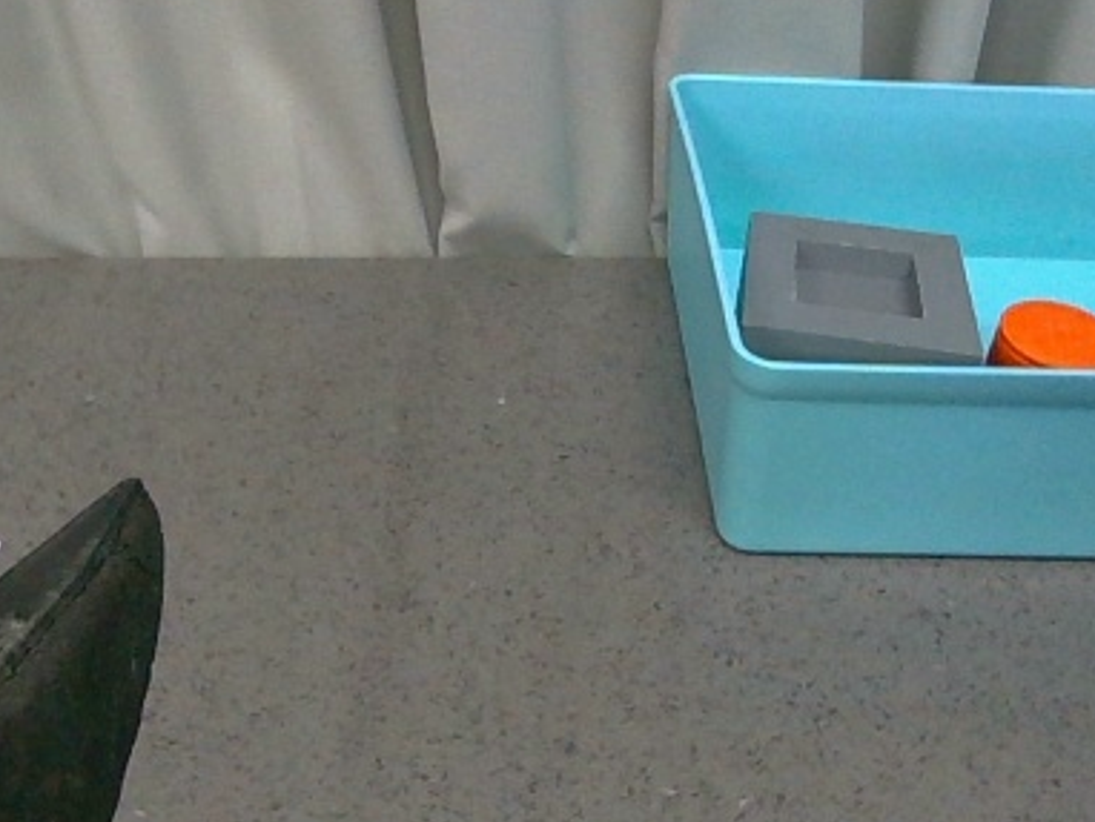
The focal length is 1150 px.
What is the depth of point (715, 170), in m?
0.606
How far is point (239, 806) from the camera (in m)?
0.358
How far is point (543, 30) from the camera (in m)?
0.552
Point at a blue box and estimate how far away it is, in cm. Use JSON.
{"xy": [826, 453], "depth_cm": 41.1}
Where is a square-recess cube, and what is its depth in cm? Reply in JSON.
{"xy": [835, 293], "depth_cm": 47.2}
